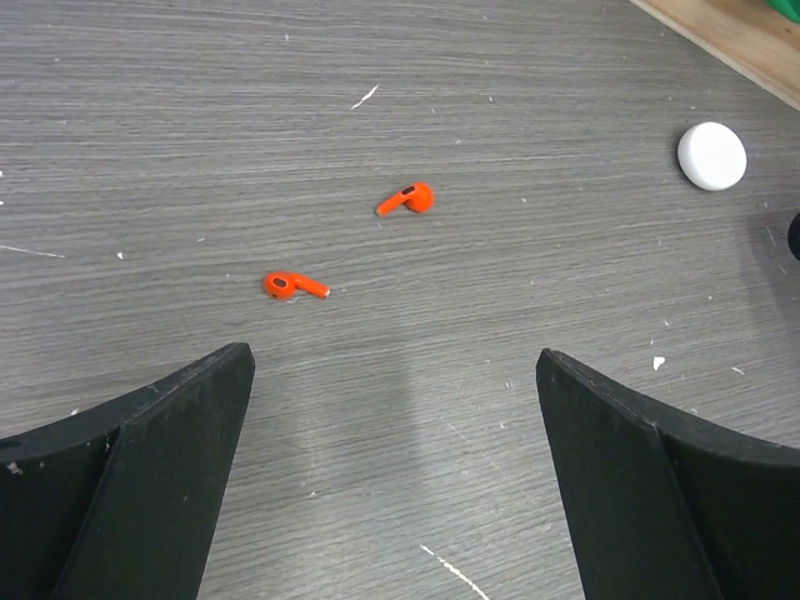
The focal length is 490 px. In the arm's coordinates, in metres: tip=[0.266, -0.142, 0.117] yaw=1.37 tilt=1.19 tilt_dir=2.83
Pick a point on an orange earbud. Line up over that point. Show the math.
Orange earbud: at (418, 196)
Spot straight below the gripper: (335, 392)
Error right in the image: about 0.037 m
Error up in the image: about 0.107 m
Image right, in the arm's axes = (cos(yaw), sin(yaw)) = (cos(1.37), sin(1.37)) = (0.199, 0.980)
Image up, in the arm's axes = (-sin(yaw), cos(yaw)) = (-0.980, 0.199)
Move = error right * image right + error up * image up = 0.037 * (0.199, 0.980) + 0.107 * (-0.980, 0.199) = (-0.097, 0.058) m
New position = tip + move = (0.266, -0.142) + (-0.097, 0.058) = (0.169, -0.084) m
Distance to move = sqrt((-0.097)^2 + 0.058^2) = 0.113 m
Lined up already (within 0.02 m)? 0.113 >= 0.02, so no
